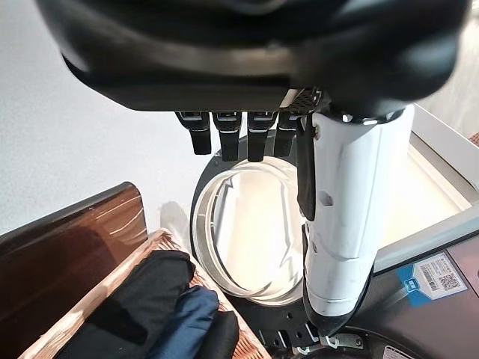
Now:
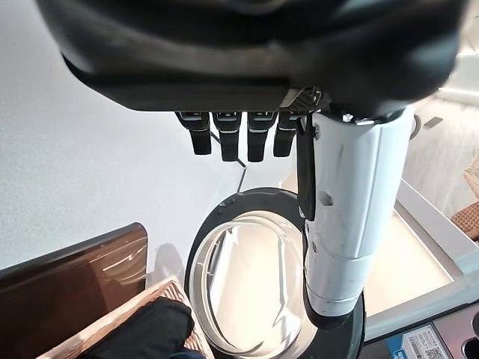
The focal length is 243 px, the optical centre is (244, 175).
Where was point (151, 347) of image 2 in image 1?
[155, 301]
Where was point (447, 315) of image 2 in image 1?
[462, 242]
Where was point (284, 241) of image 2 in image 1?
[287, 186]
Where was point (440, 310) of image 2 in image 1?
[454, 236]
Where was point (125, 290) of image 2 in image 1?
[127, 249]
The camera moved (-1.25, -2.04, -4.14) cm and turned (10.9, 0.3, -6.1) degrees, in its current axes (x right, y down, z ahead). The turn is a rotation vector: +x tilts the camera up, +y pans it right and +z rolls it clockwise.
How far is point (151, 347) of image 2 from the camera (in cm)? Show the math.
In image 1: (155, 301)
Lens distortion: small
Corrected for the turn = (155, 301) rotated by (-10.9, -0.3, 6.1) degrees = (125, 355)
Shift in x = 125 - 151 = -26 px
Pixels from centre = 125 - 244 = -119 px
Depth = (focal length * move right - pixels from centre * move ahead) / shift = (243 * (-1.25) - (-119) * (-4.14)) / (-26) = (-303.75 - 492.66) / (-26) = -796.41 / (-26) = 30.6 cm
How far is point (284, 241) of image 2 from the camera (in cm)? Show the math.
In image 1: (287, 186)
Lens distortion: small
Corrected for the turn = (287, 186) rotated by (-10.9, -0.3, 6.1) degrees = (283, 238)
Shift in y = 238 - 241 = -3 px, too small to triangulate
Depth ≈ 43.3 cm
